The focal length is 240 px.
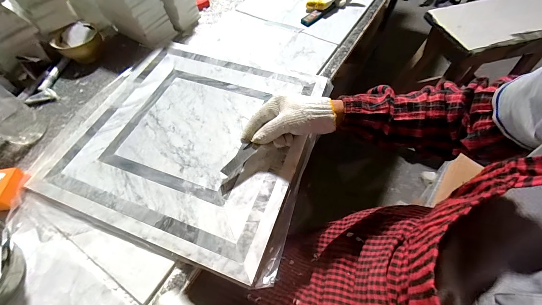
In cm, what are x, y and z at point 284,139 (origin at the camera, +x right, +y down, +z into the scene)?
(2.0, -2.0, 38.1)

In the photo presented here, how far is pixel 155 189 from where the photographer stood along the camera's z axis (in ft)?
1.259

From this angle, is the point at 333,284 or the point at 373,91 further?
the point at 333,284

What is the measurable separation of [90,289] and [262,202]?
25.3cm

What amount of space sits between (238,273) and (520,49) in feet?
3.796

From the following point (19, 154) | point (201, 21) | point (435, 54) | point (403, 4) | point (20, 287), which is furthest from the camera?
point (403, 4)

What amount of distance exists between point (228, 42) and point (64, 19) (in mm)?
372

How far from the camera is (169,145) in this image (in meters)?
0.426

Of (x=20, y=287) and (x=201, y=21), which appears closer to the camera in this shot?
(x=20, y=287)

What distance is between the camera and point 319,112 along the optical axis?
1.127ft

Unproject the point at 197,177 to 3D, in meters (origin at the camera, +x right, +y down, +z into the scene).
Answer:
(-0.118, 0.041, 0.390)

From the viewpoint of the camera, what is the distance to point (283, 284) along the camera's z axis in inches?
18.90

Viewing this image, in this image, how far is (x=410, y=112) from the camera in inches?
13.24

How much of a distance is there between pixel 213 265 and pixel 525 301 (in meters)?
0.304

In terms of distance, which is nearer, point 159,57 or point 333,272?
point 333,272

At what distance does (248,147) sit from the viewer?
0.380 meters

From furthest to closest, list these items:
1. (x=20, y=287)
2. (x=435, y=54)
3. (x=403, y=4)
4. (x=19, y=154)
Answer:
(x=403, y=4), (x=435, y=54), (x=19, y=154), (x=20, y=287)

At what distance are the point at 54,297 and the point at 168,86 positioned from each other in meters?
0.378

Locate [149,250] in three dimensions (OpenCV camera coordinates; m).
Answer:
(-0.172, 0.139, 0.347)

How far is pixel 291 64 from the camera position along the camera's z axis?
1.744 feet

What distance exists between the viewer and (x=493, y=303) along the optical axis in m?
0.204

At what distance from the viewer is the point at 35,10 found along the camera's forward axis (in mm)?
518

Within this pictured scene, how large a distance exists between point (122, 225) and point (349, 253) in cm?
38.1
